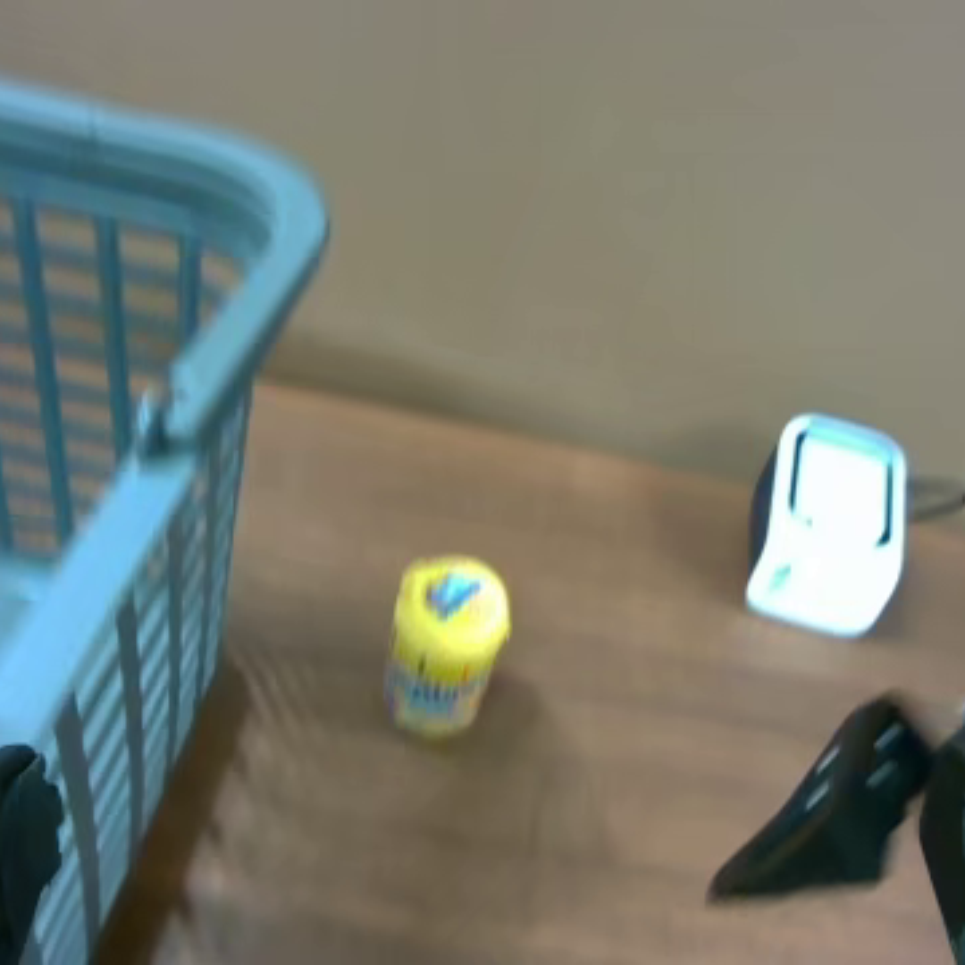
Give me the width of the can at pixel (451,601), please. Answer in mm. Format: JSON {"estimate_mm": 53}
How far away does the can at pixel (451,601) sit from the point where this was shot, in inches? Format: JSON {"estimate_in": 16.9}
